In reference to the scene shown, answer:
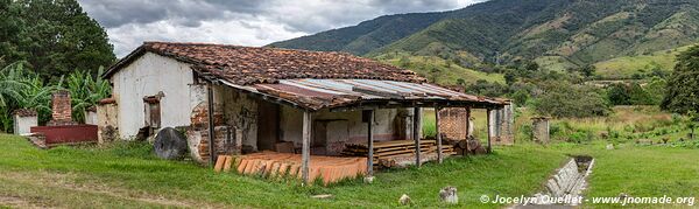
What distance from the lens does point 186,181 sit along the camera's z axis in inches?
420

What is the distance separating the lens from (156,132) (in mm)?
15688

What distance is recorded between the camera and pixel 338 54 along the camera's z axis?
836 inches

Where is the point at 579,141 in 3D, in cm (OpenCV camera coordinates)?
(1058, 171, 2808)

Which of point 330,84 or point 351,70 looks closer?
point 330,84

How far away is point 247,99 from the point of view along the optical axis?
14.2 meters

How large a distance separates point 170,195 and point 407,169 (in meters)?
6.30

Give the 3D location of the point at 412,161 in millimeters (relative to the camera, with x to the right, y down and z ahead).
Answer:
(1591, 1431, 15305)

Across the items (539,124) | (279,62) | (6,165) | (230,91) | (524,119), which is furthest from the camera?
(524,119)

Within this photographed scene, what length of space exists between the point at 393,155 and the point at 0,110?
1356 cm

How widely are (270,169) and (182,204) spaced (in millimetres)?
2965

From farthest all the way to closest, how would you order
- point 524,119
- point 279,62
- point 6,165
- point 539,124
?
point 524,119 > point 539,124 > point 279,62 > point 6,165

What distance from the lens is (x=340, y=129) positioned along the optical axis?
647 inches

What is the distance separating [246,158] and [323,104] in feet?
8.19

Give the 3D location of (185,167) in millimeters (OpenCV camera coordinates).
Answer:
(-3382, 1300, 12617)

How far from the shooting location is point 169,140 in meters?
13.8

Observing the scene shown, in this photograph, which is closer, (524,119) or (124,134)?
(124,134)

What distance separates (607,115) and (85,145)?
105ft

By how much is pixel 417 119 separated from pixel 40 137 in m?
10.3

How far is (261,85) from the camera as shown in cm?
1295

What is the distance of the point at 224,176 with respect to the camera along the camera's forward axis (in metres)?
11.4

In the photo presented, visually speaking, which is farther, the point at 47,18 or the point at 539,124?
the point at 47,18

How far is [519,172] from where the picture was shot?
1555 cm
